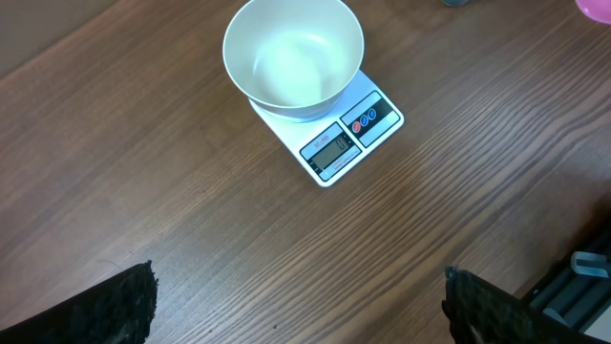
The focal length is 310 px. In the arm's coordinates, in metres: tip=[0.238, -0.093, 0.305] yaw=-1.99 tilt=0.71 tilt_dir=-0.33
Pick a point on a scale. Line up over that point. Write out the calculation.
Scale: pixel (331, 141)
Spot straight below the gripper: (323, 258)
Error right in the picture ≈ 0.012 m
Error up in the picture ≈ 0.153 m
Picture right, in the arm's axes = (cos(yaw), sin(yaw)) = (cos(-1.99), sin(-1.99)) = (-0.407, -0.913)
Picture up, in the arm's axes = (-sin(yaw), cos(yaw)) = (0.913, -0.407)
Move = error right · picture right + error up · picture up = 0.012 · (-0.407, -0.913) + 0.153 · (0.913, -0.407) = (0.135, -0.073) m
Target = tip + move = (0.238, -0.093) + (0.135, -0.073) = (0.373, -0.166) m
Length of the move = √(0.135² + (-0.073)²) = 0.153 m
Lined up before the move (within 0.02 m)? 0.153 ≥ 0.02, so no
